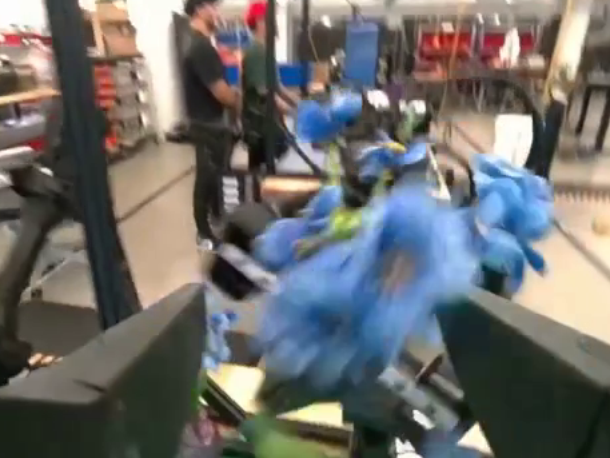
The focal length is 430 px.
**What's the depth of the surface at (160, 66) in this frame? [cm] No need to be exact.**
473cm

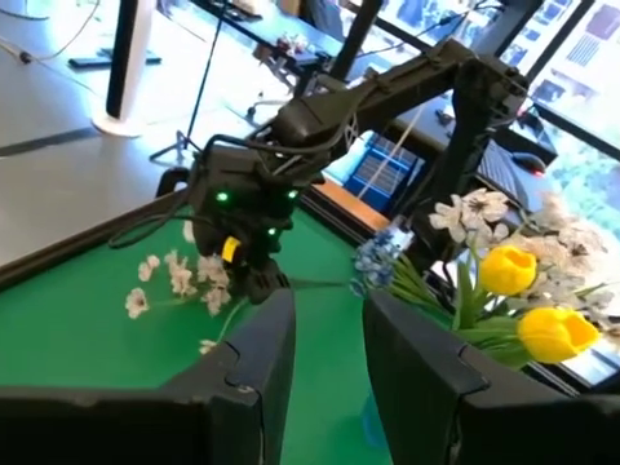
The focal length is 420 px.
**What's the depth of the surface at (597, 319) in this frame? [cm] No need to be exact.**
29cm

